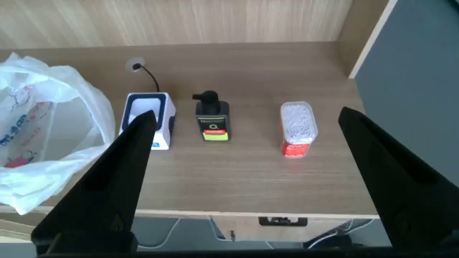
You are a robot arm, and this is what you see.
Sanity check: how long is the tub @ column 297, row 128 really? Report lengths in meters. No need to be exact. 0.11 meters
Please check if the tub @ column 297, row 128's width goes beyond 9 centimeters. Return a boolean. False
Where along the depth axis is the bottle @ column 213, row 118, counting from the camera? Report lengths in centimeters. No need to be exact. 42 centimeters
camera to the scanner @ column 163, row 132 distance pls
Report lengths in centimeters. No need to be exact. 47 centimeters
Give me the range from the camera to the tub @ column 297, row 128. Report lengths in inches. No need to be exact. 17 inches
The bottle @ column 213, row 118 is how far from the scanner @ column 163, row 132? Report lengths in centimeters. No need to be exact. 11 centimeters
